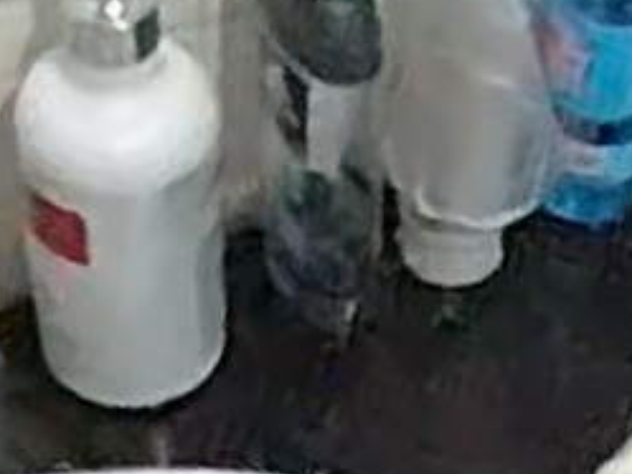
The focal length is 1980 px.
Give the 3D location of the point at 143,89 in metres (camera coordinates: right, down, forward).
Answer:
(-0.055, -0.047, 0.640)

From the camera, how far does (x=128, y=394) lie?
2.320 ft

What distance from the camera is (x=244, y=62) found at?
0.703 metres

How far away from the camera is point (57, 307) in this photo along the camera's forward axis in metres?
0.686

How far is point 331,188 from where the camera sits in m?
0.728

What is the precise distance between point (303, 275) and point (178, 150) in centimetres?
9.6

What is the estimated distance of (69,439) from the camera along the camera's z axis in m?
0.723

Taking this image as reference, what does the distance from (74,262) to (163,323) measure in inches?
1.69

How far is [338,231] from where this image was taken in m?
0.735

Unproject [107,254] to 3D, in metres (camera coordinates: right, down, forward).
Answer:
(-0.070, 0.006, 0.667)

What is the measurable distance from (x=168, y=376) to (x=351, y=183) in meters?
0.099

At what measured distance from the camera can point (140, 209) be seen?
663 mm

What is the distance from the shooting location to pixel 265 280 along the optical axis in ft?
2.412

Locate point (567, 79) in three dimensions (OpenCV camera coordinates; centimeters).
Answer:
(9.4, -5.9, 74.2)

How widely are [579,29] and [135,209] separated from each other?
0.187 metres

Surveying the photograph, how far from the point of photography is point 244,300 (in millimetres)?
734

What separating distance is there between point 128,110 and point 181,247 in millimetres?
59
